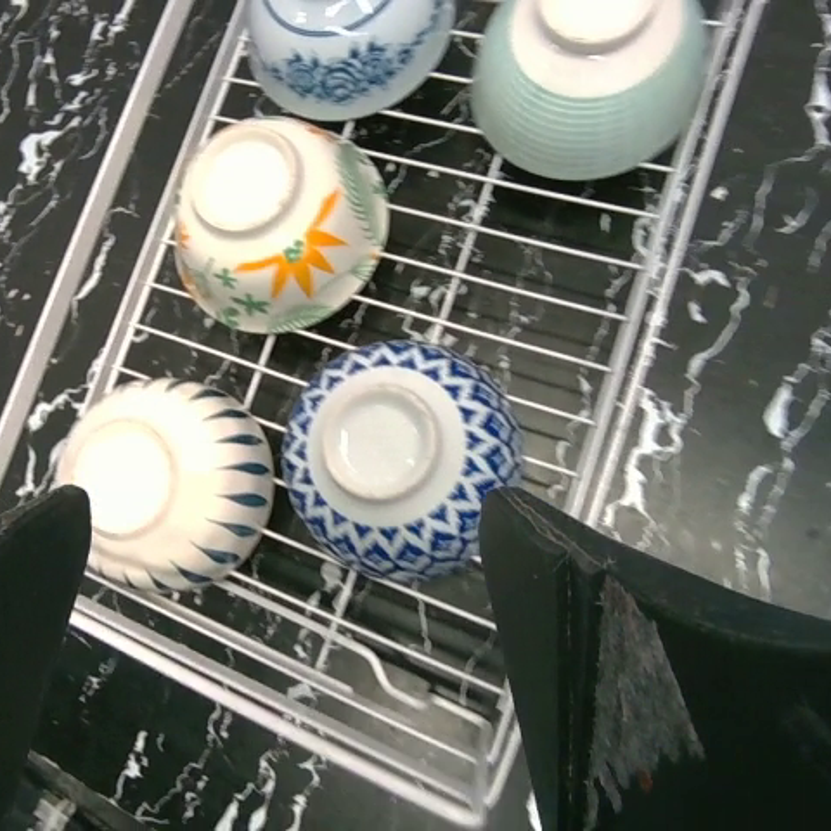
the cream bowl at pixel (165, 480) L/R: left
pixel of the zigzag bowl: (399, 454)
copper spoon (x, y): not in view
